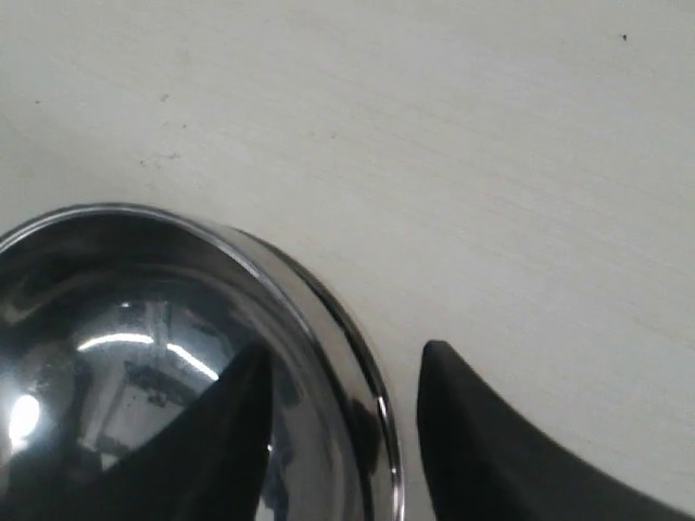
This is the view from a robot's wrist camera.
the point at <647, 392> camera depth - 0.179 metres
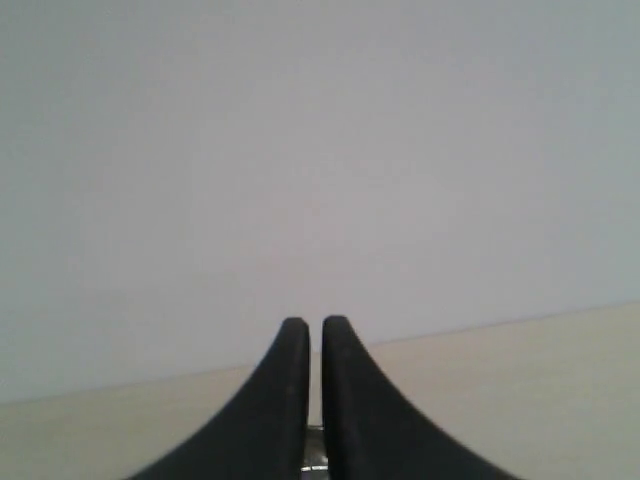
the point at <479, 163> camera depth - 0.606 metres
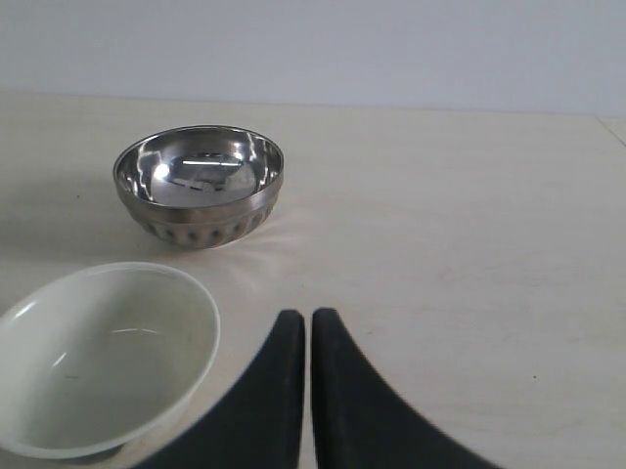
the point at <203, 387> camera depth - 0.300 metres
